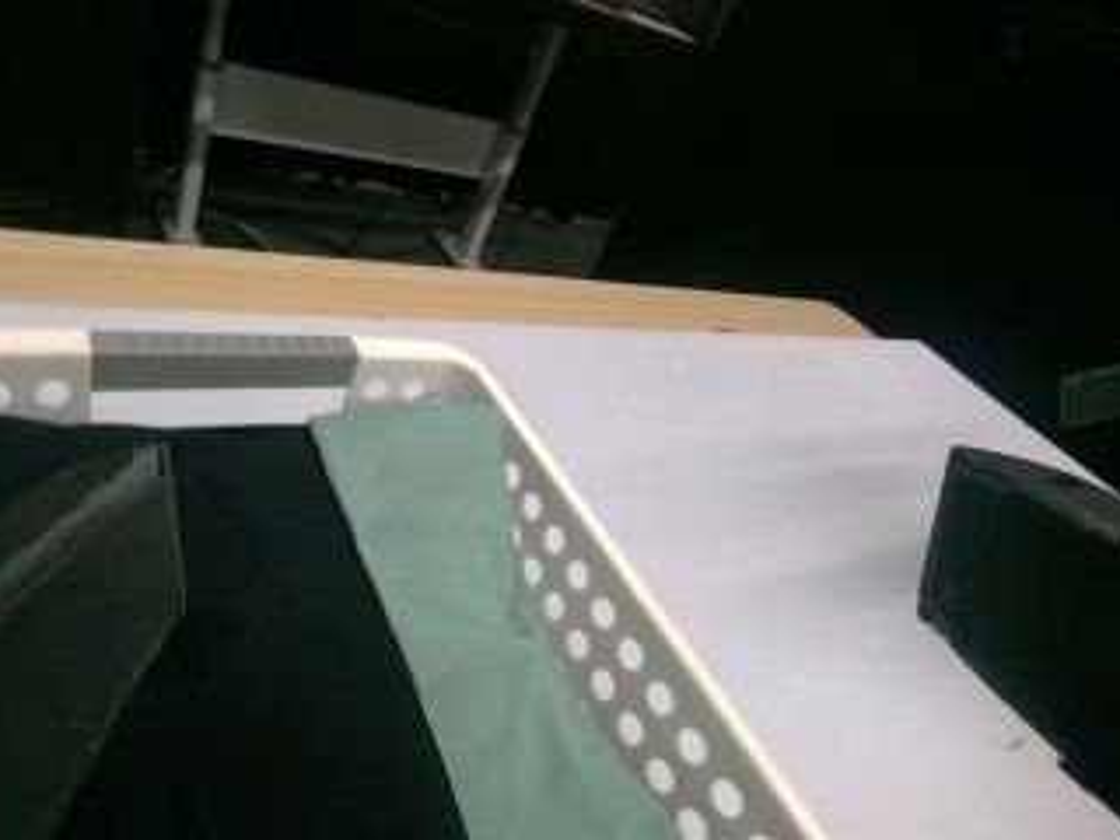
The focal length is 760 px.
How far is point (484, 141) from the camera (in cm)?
194.2
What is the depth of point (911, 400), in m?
0.625
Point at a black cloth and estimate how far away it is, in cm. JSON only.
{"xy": [246, 649], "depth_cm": 17.1}
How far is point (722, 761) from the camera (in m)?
0.187
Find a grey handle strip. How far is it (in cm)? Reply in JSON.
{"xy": [222, 358], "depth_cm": 22.9}
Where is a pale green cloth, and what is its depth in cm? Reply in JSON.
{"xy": [442, 558], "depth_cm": 21.0}
